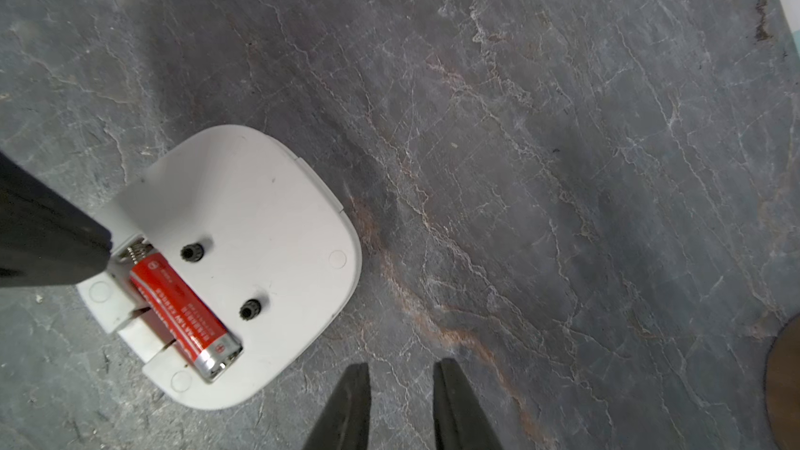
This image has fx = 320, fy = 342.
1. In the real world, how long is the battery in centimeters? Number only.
5.7
